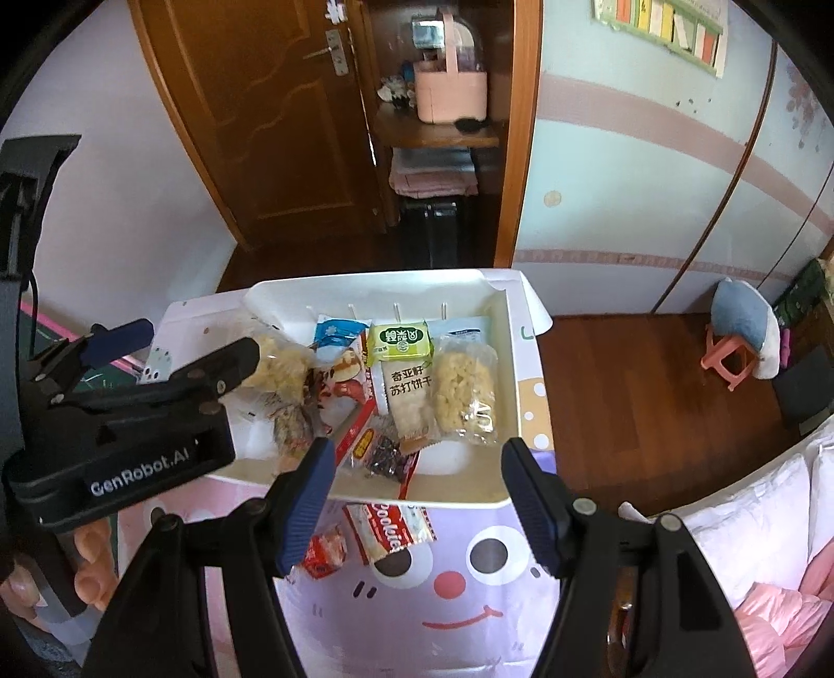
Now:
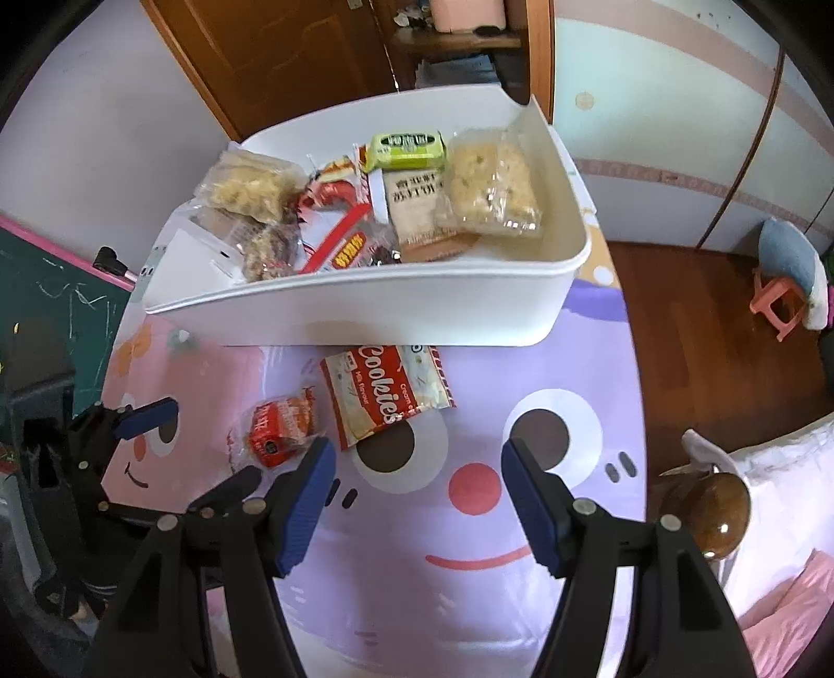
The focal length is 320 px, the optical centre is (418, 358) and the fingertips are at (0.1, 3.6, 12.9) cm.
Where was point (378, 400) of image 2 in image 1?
[388, 539]
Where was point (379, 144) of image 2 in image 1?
[378, 340]
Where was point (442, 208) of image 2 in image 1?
[428, 411]
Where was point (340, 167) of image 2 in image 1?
[348, 363]
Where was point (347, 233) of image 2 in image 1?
[361, 431]
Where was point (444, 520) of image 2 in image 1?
[432, 602]
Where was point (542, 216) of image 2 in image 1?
[498, 419]
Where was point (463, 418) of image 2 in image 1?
[442, 546]
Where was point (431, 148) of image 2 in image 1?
[420, 346]
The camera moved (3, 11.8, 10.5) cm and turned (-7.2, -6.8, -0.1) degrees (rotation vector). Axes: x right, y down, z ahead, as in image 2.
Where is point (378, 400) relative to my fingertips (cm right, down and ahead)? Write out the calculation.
In image 1: (388, 539)
Lens distortion: too large to triangulate
Depth by eye ≈ 20.2 cm
Right of the camera = (x - centre x) × depth / focal length = (378 - 418) × 20.2 / 320 = -2.5 cm
Down from the camera = (y - centre y) × depth / focal length = (400 - 358) × 20.2 / 320 = 2.7 cm
From the fingertips = (right, down, depth) - fingertips = (-2.5, 2.7, 20.2) - (0.1, 3.6, 12.9) = (-2.6, -0.9, 7.3) cm
Would closing now pinch that exact spot? no
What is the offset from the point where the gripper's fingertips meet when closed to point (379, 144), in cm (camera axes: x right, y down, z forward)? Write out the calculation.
In image 1: (378, 340)
Lens distortion: too large to triangulate
Depth by eye ≈ 22.0 cm
Right of the camera ≈ -3.3 cm
Down from the camera ≈ -17.8 cm
From the fingertips = (right, down, depth) - fingertips = (-3.3, -17.8, 22.0) - (0.1, 3.6, 12.9) = (-3.4, -21.4, 9.1) cm
Would closing now pinch that exact spot? no
